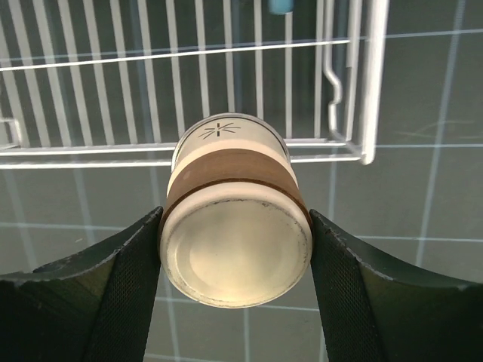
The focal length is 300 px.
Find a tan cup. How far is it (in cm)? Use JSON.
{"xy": [235, 239], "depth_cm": 11.9}
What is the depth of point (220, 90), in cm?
32.3
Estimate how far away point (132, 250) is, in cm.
10.1
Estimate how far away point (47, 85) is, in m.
0.348
